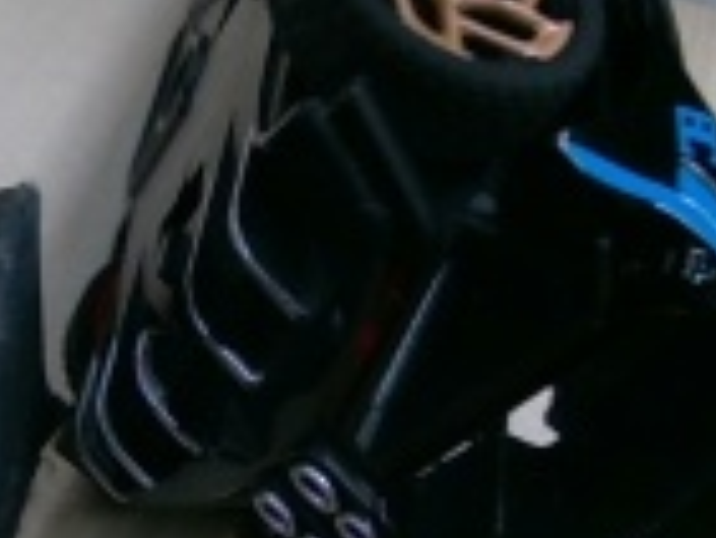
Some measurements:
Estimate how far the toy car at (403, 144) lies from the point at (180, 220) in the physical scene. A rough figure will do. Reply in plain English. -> It's about 2 centimeters.
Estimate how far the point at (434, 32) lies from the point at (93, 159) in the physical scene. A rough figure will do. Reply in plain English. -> It's about 8 centimeters.
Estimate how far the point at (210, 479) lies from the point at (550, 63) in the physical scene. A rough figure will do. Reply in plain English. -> It's about 4 centimeters.
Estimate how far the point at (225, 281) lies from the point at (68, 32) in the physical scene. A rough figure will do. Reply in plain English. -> It's about 9 centimeters.
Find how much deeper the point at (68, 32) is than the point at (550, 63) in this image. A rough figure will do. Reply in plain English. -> The point at (68, 32) is farther by 8 centimeters.
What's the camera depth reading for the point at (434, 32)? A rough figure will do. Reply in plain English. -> It's 7 centimeters away.
